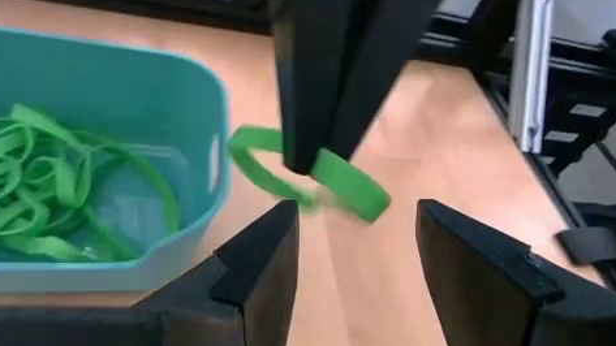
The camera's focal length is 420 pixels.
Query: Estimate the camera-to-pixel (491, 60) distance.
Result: That's 0.393 m.
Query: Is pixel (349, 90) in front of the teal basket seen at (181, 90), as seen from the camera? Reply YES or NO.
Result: YES
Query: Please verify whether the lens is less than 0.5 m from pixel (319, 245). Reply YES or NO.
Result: YES
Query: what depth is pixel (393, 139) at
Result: Roughly 0.305 m.
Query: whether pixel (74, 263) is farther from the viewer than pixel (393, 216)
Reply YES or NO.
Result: NO
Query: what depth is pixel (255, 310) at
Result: The camera is 0.064 m from pixel (255, 310).
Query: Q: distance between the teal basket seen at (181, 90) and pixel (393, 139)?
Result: Roughly 0.158 m in a straight line.
